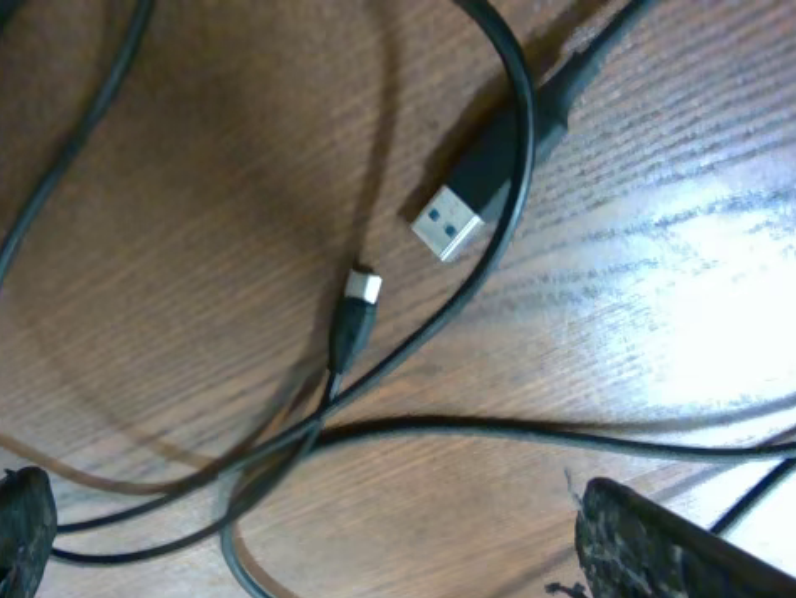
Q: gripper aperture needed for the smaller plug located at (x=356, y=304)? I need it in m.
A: ~0.011 m
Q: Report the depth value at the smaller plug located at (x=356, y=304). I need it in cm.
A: ~14.1 cm
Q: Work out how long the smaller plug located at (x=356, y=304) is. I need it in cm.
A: ~2.9 cm
